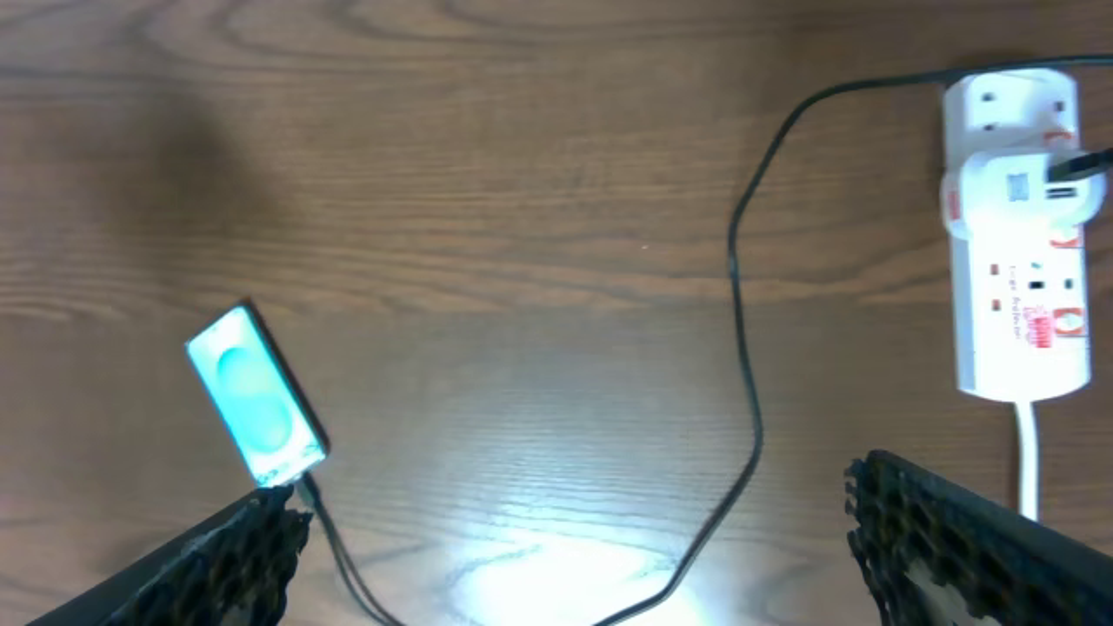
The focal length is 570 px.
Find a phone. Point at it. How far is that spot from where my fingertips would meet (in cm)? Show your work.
Where the fingertips would meet: at (549, 517), depth ≈ 9.5 cm
Phone: at (233, 353), depth ≈ 46.3 cm
Forward = object depth - fingertip depth = 46.3 - 9.5 = 36.8 cm
Right of the fingertips ≈ -26.2 cm
Down from the fingertips ≈ 0.1 cm
Distance = √(forward² + right² + down²) = √(36.8² + (-26.2)² + 0.1²) = 45.2 cm
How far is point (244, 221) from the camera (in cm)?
47.1
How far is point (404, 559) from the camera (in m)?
0.443
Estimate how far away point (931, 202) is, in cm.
37.6
